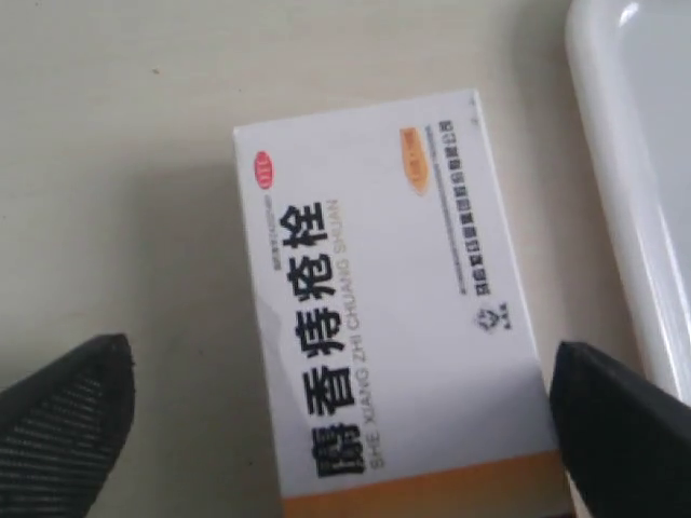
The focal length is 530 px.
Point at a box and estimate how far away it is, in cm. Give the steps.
Pixel: (367, 248)
Opposite edges: (260, 340), (524, 301)
Size in pixels = √((524 - 260)² + (340 - 301)²) = 267 px
Real size ≈ 5.5 cm
Distance from the camera = focal length × real size / size in pixels = 530 × 5.5 / 267 = 10.9 cm
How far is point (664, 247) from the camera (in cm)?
15.7
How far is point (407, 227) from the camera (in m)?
0.113
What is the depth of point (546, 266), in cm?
15.7
